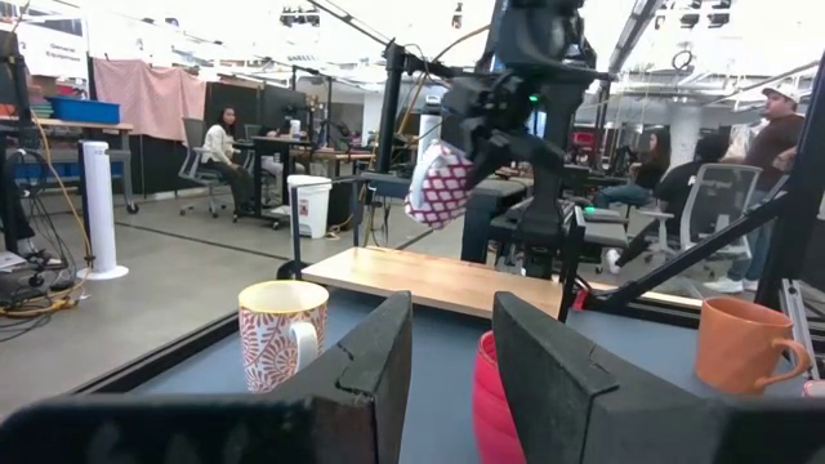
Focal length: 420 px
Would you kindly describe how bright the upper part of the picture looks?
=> The upper part is very bright, with the ceiling area washed out to white in places.
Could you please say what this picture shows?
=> A dark two-fingered gripper reaches over a table with mugs and a red object, while a black robot arm holds a red-and-white patterned item and several people sit or stand in the busy workspace behind.
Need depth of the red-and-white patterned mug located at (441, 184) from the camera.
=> Looking through the camera, the red-and-white patterned mug located at (441, 184) is about 20.8 in away.
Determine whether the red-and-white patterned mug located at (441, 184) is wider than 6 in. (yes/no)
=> no
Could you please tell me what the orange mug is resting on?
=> A blue-grey tabletop
